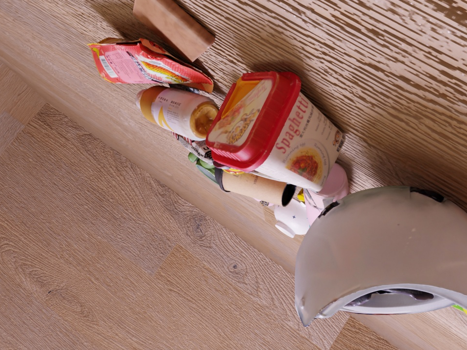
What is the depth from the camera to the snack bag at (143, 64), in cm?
66.9
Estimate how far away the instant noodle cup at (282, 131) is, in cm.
51.5
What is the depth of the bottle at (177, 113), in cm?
71.5
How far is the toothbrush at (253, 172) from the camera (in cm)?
64.3
